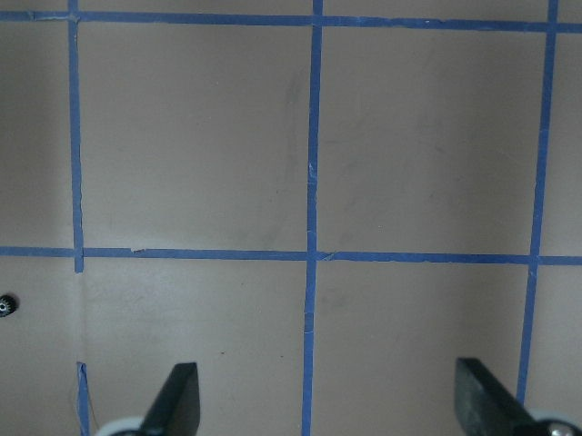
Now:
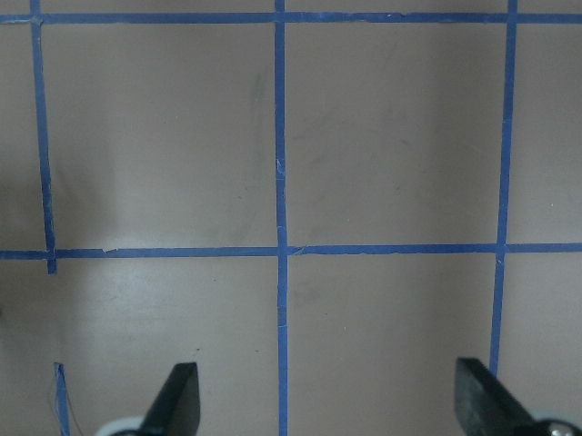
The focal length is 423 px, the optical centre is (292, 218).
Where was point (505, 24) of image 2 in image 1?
[544, 34]
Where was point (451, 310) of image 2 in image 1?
[481, 321]
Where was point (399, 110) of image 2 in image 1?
[435, 117]
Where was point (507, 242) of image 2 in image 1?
[540, 253]
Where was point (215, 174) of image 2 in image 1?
[247, 177]
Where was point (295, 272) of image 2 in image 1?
[323, 278]
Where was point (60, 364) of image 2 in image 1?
[83, 364]
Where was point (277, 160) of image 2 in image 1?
[310, 164]
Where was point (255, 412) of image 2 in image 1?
[278, 419]
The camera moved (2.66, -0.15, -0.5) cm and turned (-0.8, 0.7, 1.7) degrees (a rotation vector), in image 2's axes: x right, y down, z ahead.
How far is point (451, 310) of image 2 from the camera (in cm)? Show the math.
Same point in image 1: (481, 321)
Lens distortion: small
Corrected for the turn = (481, 321) rotated by (0.8, -0.7, -1.7) degrees = (477, 309)
Disparity in x = 477 − 451 = 26 px
Pixels from centre = 477 − 292 = 185 px
Depth = (focal length × move right − pixels from centre × move ahead) / disparity = (423 × 2.66 − 185 × (-0.5)) / 26 = (1125.18 − (-92.5)) / 26 = 1217.68 / 26 = 46.8 cm
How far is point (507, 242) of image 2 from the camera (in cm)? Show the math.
Same point in image 1: (540, 253)
Lens distortion: small
Corrected for the turn = (540, 253) rotated by (0.8, -0.7, -1.7) degrees = (534, 240)
Disparity in x = 534 − 507 = 27 px
Pixels from centre = 534 − 292 = 242 px
Depth = (focal length × move right − pixels from centre × move ahead) / disparity = (423 × 2.66 − 242 × (-0.5)) / 27 = (1125.18 − (-121)) / 27 = 1246.18 / 27 = 46.2 cm
